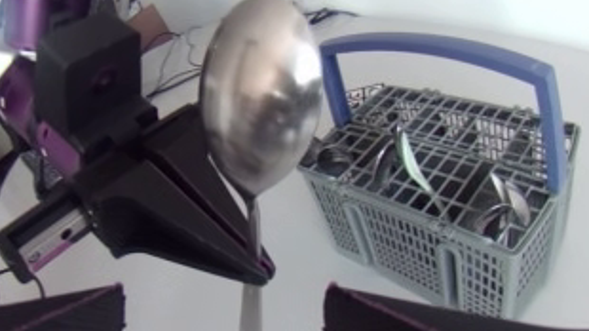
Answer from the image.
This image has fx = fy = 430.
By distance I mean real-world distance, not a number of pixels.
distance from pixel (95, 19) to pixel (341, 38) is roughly 22 centimeters
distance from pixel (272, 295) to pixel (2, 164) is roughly 400 centimeters
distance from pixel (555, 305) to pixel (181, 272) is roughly 42 centimeters
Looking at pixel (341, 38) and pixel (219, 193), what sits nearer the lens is pixel (219, 193).
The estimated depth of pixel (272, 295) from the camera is 44 centimeters.
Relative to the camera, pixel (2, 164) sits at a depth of 340 centimeters.
